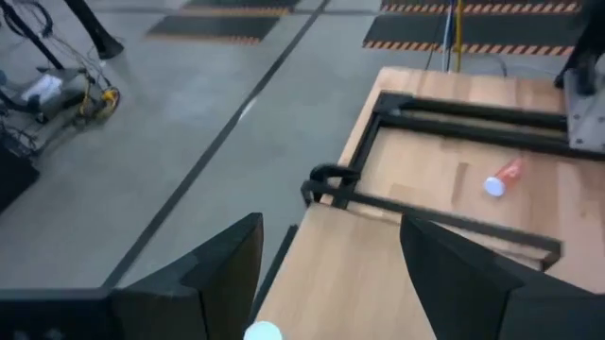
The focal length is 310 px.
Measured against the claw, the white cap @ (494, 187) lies right.
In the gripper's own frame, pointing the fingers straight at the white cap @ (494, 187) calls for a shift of 26 centimeters right and 11 centimeters down.
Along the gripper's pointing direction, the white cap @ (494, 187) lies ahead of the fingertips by 31 centimeters.
